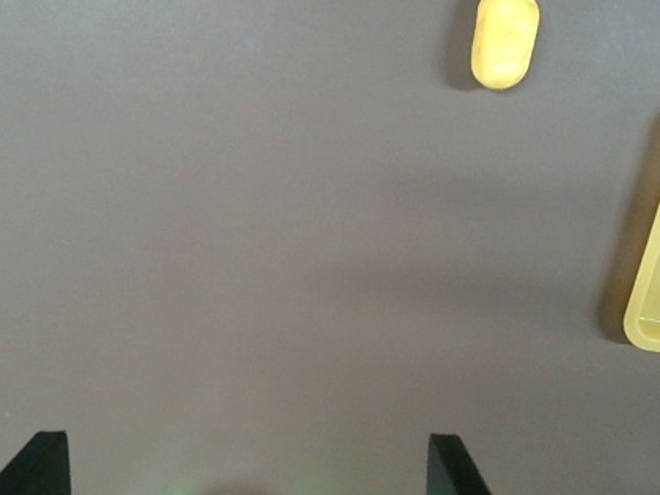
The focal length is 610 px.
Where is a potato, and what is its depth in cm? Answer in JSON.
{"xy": [505, 36], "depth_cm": 52.9}
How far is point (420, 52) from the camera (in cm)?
58.3
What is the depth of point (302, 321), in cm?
66.0
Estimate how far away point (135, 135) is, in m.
0.616
